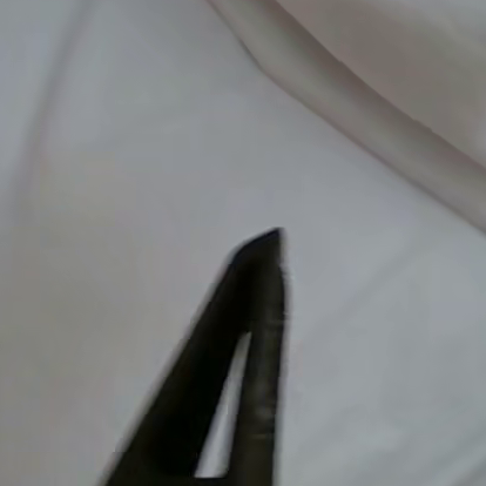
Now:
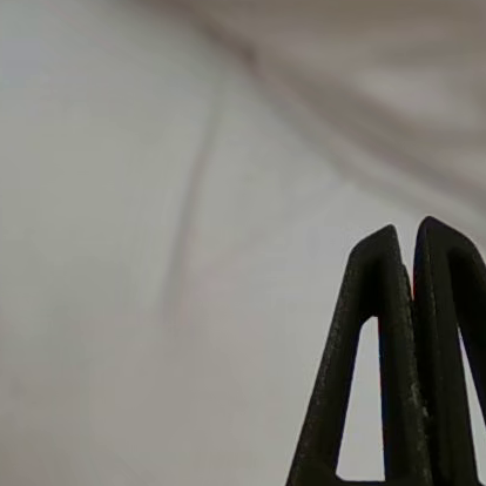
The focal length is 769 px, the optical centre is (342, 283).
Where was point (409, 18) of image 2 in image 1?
out of view
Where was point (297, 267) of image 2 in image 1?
[183, 170]
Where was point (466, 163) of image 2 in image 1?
[400, 82]
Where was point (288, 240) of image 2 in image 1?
[175, 136]
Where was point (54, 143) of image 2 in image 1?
out of view
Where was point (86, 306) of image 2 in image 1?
out of view
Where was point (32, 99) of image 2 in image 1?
out of view
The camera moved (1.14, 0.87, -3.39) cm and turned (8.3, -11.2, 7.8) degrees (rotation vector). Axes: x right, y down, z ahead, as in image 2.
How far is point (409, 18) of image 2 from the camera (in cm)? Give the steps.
Same point in image 1: out of view, so can't triangulate
Depth by eye ≈ 21.7 cm
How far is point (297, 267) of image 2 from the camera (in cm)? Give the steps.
Same point in image 1: (183, 170)
Lens distortion: small
Without the rotation = (183, 170) rotated by (-8.3, 11.2, -7.8) degrees = (330, 295)
Parallax in x = 330 - 297 = 33 px
Pixels from centre = 330 - 342 = -12 px
Depth = (focal length × move right - pixels from centre × move ahead) / parallax = (769 × 1.14 - (-12) × (-3.39)) / 33 = (876.66 - 40.68) / 33 = 835.98 / 33 = 25.3 cm
